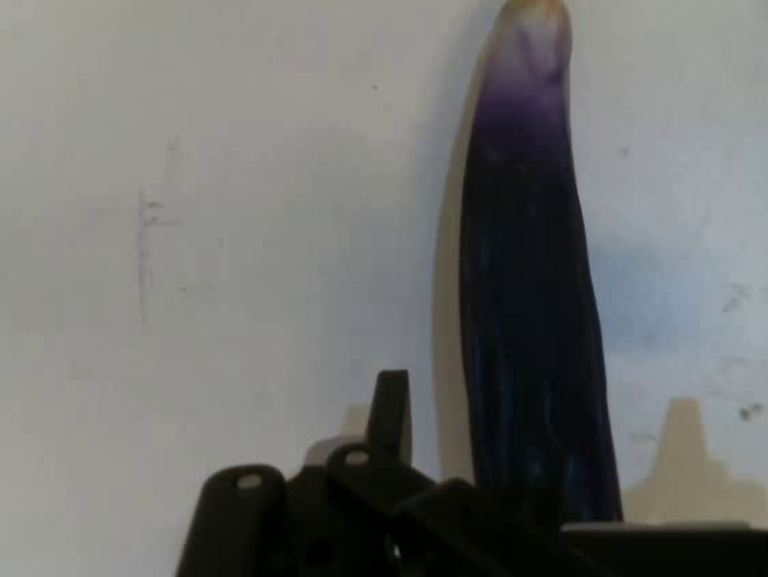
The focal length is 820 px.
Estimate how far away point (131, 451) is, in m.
0.252
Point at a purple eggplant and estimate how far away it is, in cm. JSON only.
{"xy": [541, 443], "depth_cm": 21.5}
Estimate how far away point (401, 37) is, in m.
0.270
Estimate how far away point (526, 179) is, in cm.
23.2
